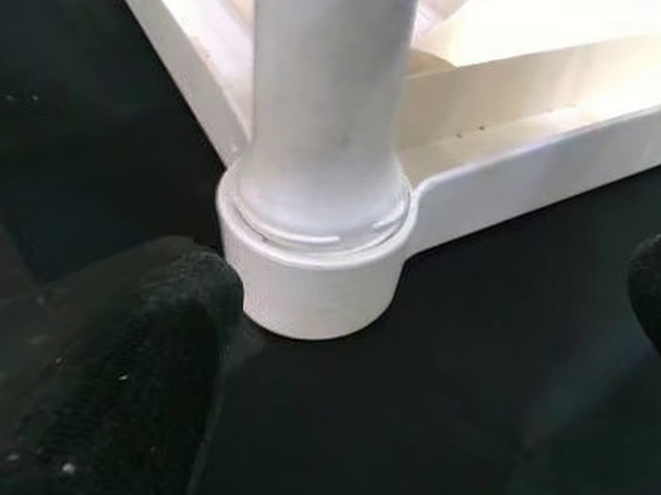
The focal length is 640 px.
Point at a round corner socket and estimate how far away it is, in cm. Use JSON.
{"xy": [301, 293], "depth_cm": 17.9}
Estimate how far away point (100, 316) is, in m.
0.075
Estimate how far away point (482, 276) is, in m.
0.222
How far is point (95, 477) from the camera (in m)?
0.060
